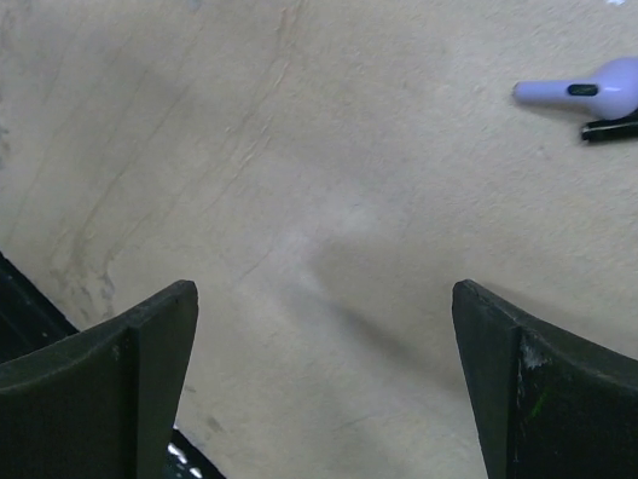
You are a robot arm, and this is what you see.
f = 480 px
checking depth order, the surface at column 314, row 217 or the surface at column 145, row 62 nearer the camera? The surface at column 314, row 217
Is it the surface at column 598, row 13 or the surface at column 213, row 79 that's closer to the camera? The surface at column 598, row 13
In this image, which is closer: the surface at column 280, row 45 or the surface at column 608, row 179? The surface at column 608, row 179
